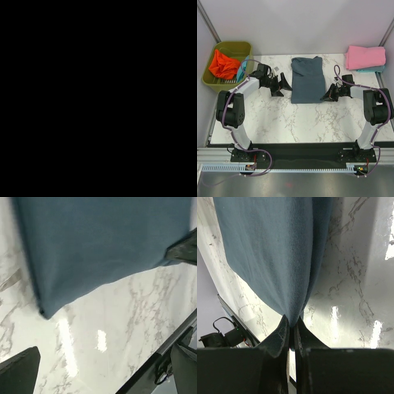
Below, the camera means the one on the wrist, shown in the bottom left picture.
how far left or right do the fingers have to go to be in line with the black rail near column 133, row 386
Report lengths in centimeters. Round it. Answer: 6cm to the right
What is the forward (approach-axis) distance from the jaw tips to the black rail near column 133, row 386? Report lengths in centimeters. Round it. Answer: about 13cm
